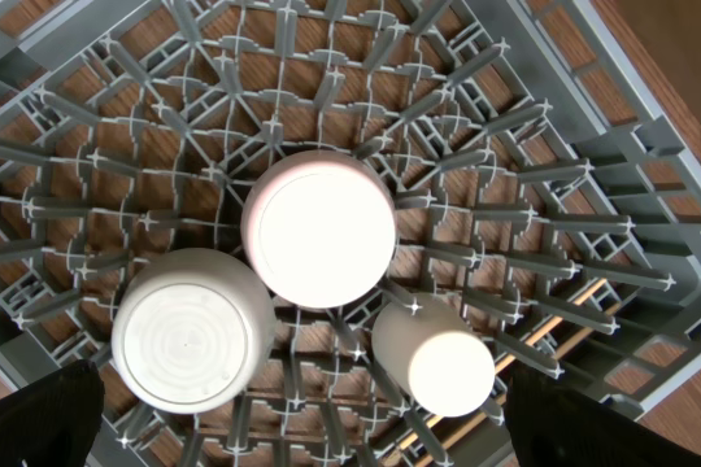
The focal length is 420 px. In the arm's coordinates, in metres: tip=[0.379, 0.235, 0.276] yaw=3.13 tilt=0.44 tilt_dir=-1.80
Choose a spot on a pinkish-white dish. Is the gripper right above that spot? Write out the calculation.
Pinkish-white dish: at (318, 230)
Spot straight below the gripper: (275, 277)
Gap right in the picture ≈ 0.027 m
Gap up in the picture ≈ 0.031 m
Picture right, in the arm's axes = (cos(yaw), sin(yaw)) = (cos(3.13), sin(3.13)) = (-1.000, 0.012)
Picture up, in the arm's axes = (-sin(yaw), cos(yaw)) = (-0.012, -1.000)
Move = gap right × picture right + gap up × picture up = 0.027 × (-1.000, 0.012) + 0.031 × (-0.012, -1.000) = (-0.027, -0.031) m
Goal = tip + move = (0.379, 0.235) + (-0.027, -0.031) = (0.352, 0.204) m
Length of the move = √((-0.027)² + (-0.031)²) = 0.041 m
Lined up (within 0.02 m)? 0.041 ≥ 0.02, so no
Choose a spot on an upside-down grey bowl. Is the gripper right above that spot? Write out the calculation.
Upside-down grey bowl: at (192, 330)
Spot straight below the gripper: (275, 277)
Gap right in the picture ≈ -0.055 m
Gap up in the picture ≈ -0.036 m
Picture right, in the arm's axes = (cos(yaw), sin(yaw)) = (cos(3.13), sin(3.13)) = (-1.000, 0.012)
Picture up, in the arm's axes = (-sin(yaw), cos(yaw)) = (-0.012, -1.000)
Move = gap right × picture right + gap up × picture up = -0.055 × (-1.000, 0.012) + (-0.036) × (-0.012, -1.000) = (0.055, 0.035) m
Goal = tip + move = (0.379, 0.235) + (0.055, 0.035) = (0.434, 0.270) m
Length of the move = √(0.055² + 0.035²) = 0.065 m
Lined up (within 0.02 m)? 0.065 ≥ 0.02, so no
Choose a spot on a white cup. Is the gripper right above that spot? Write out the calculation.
White cup: at (435, 353)
Spot straight below the gripper: (275, 277)
Gap right in the picture ≈ 0.103 m
Gap up in the picture ≈ -0.047 m
Picture right, in the arm's axes = (cos(yaw), sin(yaw)) = (cos(3.13), sin(3.13)) = (-1.000, 0.012)
Picture up, in the arm's axes = (-sin(yaw), cos(yaw)) = (-0.012, -1.000)
Move = gap right × picture right + gap up × picture up = 0.103 × (-1.000, 0.012) + (-0.047) × (-0.012, -1.000) = (-0.102, 0.048) m
Goal = tip + move = (0.379, 0.235) + (-0.102, 0.048) = (0.277, 0.283) m
Length of the move = √((-0.102)² + 0.048²) = 0.113 m
Lined up (within 0.02 m)? 0.113 ≥ 0.02, so no
